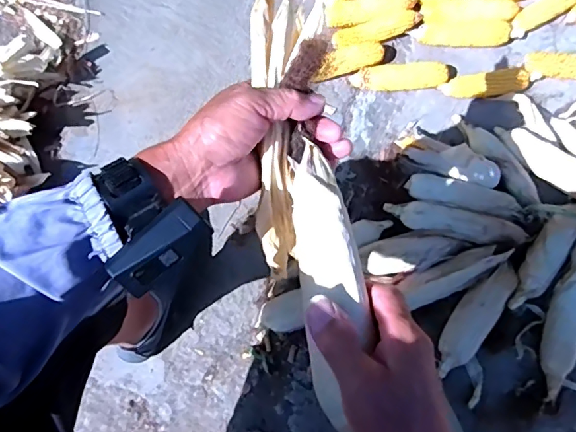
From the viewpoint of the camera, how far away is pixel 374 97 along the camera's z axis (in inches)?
38.33

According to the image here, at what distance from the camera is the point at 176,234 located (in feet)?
1.026

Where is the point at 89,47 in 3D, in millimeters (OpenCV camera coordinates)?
(-428, -364, 983)

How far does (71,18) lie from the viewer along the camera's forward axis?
997 mm

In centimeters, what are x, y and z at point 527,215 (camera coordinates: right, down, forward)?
(44.5, -0.5, 89.3)

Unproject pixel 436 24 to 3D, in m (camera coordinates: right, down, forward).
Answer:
(0.315, -0.407, 0.977)

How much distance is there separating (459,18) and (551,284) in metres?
0.557

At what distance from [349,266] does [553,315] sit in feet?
2.116

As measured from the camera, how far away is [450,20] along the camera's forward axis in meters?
0.972

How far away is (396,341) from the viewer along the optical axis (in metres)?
0.327

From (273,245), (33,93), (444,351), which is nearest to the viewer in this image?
(273,245)

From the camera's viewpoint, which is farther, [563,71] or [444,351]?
[563,71]

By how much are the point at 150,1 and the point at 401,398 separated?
994 mm

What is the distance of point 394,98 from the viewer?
3.193 ft

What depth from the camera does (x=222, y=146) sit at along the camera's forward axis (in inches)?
13.73

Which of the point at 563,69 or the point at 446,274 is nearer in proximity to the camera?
the point at 446,274

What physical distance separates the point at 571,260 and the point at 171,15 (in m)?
0.926

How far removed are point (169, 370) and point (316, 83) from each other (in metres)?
0.621

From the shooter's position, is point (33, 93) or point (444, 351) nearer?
point (444, 351)

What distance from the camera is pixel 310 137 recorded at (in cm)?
39.8

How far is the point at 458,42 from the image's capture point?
3.251 ft

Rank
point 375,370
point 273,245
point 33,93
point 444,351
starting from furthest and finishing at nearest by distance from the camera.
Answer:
point 33,93, point 444,351, point 273,245, point 375,370

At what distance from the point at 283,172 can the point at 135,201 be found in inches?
4.87
